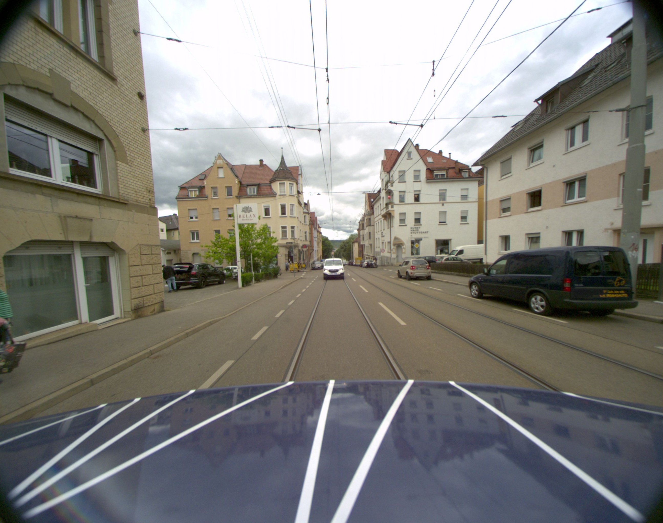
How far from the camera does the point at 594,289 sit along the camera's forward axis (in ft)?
17.1

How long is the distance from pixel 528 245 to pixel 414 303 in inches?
506

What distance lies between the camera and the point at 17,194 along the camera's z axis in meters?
4.18

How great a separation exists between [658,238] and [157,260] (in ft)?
61.9

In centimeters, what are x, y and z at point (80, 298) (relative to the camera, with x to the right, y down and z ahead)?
(-589, 80, 543)

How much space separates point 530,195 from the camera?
15.8m

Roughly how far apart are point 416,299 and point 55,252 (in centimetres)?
1083

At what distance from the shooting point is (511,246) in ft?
56.8

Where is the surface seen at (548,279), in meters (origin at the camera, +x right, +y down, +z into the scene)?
(5.31, 0.38, 5.72)

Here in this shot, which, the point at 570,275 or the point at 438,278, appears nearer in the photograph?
the point at 570,275

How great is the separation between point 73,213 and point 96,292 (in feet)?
7.11

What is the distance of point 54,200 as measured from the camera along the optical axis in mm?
4754

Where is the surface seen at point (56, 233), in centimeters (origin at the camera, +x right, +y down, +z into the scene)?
(-564, -62, 475)

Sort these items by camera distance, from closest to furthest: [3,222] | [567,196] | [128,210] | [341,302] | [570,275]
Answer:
[3,222] → [570,275] → [128,210] → [341,302] → [567,196]

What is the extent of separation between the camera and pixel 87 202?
5362 mm

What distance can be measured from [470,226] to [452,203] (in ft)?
14.2

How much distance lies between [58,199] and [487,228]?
79.4 feet

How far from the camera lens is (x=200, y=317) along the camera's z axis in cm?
747

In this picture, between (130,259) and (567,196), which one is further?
(567,196)

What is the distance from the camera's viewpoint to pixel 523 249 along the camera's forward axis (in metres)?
16.3

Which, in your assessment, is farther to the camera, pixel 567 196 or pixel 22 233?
pixel 567 196

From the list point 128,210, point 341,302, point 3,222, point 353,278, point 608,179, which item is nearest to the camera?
point 3,222

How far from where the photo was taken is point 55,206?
4747 millimetres
